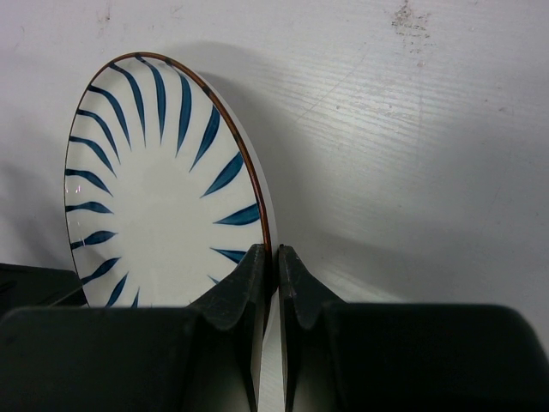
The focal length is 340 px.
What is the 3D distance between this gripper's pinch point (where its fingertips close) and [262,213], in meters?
0.018

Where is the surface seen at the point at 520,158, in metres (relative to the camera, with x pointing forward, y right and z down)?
(0.141, 0.105, -0.019)

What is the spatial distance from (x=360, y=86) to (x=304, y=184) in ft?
0.187

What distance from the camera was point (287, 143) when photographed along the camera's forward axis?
0.184 metres

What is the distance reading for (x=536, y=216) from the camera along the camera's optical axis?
0.464 ft

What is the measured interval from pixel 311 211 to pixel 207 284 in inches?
3.11

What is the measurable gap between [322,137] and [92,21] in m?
0.186

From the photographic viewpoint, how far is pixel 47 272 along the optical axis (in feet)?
0.752

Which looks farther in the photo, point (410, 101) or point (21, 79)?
point (21, 79)

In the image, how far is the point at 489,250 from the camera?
0.151 metres

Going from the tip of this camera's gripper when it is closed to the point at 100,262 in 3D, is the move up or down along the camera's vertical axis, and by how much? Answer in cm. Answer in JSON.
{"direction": "down", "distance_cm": 2.2}

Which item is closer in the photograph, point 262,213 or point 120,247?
point 262,213

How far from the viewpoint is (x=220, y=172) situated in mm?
182

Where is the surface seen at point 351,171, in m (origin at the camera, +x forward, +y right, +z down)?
(0.172, 0.041, -0.017)

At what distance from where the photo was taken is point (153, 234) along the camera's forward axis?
22.3cm

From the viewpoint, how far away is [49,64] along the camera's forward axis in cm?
25.8

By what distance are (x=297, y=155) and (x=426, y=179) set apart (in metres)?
0.066

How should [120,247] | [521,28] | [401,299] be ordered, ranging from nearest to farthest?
1. [521,28]
2. [401,299]
3. [120,247]

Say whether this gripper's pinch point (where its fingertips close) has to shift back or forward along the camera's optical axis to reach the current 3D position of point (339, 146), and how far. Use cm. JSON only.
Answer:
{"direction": "forward", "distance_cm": 2.4}

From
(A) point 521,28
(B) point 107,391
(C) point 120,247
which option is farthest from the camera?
(C) point 120,247

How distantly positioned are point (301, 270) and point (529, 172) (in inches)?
4.30

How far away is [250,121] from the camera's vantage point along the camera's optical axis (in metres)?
0.192

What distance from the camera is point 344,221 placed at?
17.8 centimetres

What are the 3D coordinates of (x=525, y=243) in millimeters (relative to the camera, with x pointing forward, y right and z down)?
(145, 110, 17)

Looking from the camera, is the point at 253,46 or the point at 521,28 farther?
the point at 253,46

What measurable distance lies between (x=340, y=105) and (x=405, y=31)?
42 mm

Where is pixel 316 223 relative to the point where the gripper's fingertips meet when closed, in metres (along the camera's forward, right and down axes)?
(0.035, 0.024, -0.010)
